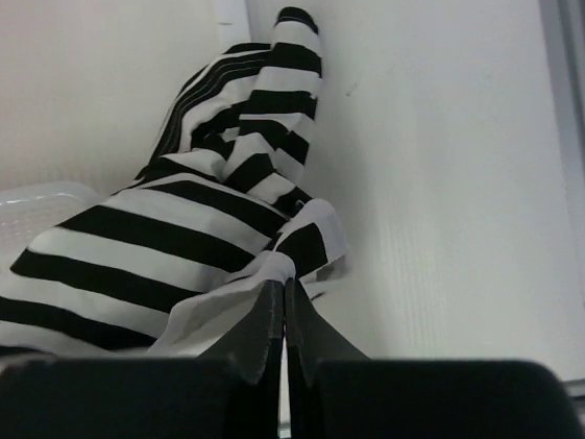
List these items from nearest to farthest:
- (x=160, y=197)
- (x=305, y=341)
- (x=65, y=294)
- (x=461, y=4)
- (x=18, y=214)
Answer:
(x=305, y=341) → (x=65, y=294) → (x=160, y=197) → (x=18, y=214) → (x=461, y=4)

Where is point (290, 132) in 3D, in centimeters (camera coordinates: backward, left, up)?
(-34.2, 0.2, 7.1)

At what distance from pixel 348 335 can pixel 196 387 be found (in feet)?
1.198

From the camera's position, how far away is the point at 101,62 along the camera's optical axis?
390mm

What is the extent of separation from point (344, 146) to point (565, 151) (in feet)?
0.660

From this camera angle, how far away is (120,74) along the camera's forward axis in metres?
0.390

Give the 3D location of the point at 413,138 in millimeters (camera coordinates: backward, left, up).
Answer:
(-375, -110, 74)

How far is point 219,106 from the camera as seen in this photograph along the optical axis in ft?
1.151

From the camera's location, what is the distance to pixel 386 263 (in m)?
0.377

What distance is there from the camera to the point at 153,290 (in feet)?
0.785

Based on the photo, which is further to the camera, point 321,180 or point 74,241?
point 321,180

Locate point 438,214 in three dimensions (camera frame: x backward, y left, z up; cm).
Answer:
(-37.4, -13.3, 0.5)

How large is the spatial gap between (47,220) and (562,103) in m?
0.466

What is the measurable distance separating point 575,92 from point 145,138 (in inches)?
16.03

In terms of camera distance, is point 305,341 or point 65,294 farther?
point 65,294

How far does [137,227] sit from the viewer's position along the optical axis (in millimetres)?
250

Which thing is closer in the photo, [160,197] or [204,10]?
[160,197]

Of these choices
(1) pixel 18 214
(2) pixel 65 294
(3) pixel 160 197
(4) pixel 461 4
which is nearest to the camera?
(2) pixel 65 294

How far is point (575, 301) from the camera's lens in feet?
1.209

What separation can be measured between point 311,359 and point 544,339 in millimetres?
382

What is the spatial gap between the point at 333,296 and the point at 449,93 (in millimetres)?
214

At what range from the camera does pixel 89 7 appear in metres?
0.391

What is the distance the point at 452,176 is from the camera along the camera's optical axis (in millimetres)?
373
